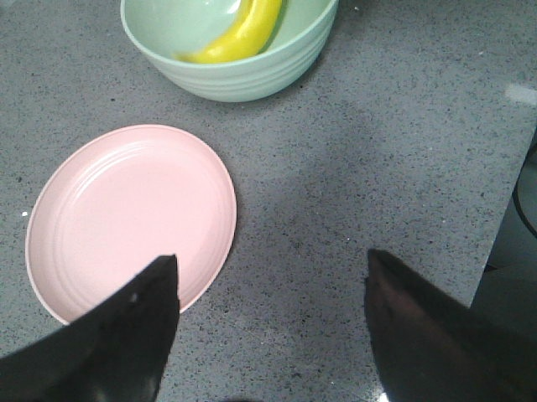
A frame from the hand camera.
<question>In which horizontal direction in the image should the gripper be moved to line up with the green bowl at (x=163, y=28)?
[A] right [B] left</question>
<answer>B</answer>
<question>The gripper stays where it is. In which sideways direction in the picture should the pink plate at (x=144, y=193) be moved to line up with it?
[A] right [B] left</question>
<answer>A</answer>
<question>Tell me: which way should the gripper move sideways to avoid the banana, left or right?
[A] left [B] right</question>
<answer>B</answer>
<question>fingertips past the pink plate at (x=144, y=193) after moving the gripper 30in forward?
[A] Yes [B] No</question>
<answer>A</answer>
